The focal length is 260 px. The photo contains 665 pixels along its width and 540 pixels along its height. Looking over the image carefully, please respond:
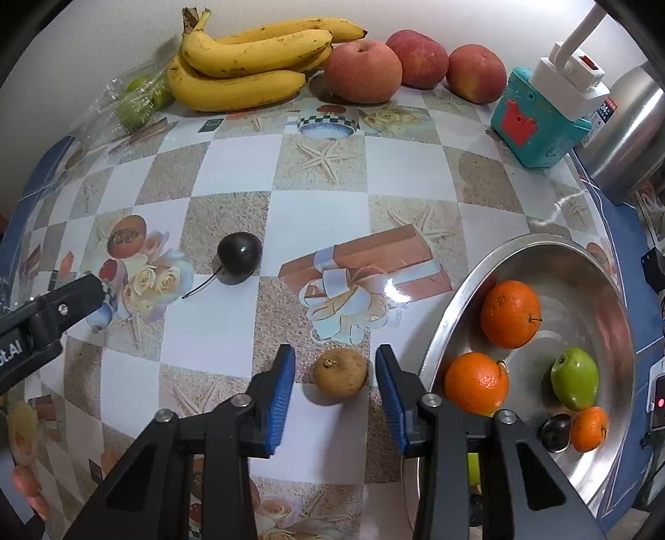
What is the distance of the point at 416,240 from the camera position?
16.1 cm

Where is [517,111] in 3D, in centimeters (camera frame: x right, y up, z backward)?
(17.4, 15.4, -16.5)

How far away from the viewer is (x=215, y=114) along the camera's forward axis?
215 mm

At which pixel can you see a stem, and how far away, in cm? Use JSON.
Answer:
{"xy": [210, 278], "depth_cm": 15.3}

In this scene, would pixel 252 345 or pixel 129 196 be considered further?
pixel 129 196

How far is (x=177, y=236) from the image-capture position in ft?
0.542

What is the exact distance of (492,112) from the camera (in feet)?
0.740

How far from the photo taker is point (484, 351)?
0.443 feet

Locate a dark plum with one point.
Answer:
[554, 426]

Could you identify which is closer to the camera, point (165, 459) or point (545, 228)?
point (165, 459)

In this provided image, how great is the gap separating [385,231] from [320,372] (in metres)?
0.096

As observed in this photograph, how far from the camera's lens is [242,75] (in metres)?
0.189

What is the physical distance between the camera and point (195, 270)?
156 millimetres

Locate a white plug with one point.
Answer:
(568, 90)

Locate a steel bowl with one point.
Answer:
[605,290]

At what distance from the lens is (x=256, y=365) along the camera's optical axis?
13.6cm

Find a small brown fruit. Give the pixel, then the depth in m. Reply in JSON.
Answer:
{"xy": [340, 376], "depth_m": 0.113}

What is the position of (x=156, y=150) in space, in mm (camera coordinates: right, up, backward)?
(-179, 126, -200)

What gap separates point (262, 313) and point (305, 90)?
232 mm

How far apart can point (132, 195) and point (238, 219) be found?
12.8 centimetres

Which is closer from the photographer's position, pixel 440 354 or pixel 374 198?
pixel 440 354

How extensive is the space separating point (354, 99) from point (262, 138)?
0.091 metres

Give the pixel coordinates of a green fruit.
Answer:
(575, 378)
